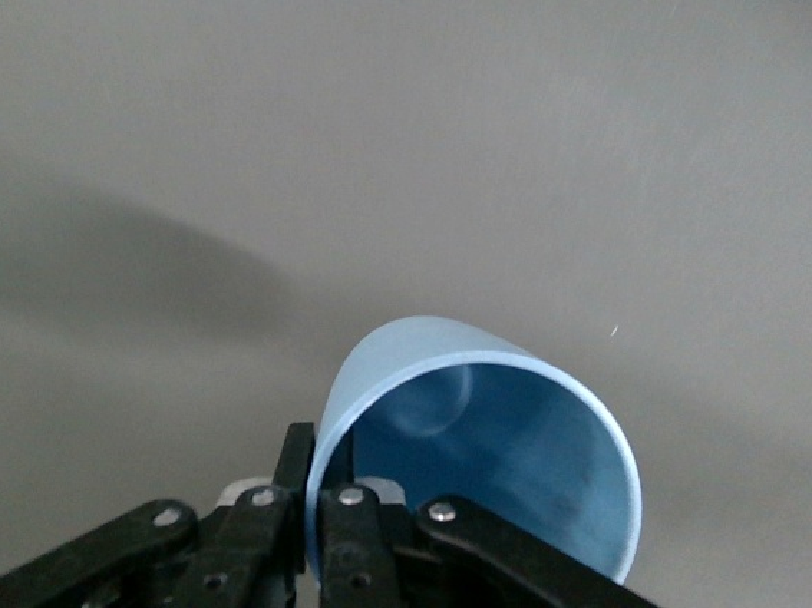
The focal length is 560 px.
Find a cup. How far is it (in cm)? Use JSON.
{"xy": [497, 422], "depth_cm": 19.7}
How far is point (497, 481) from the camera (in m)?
0.184
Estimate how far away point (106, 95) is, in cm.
28.5
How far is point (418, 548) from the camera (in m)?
0.109
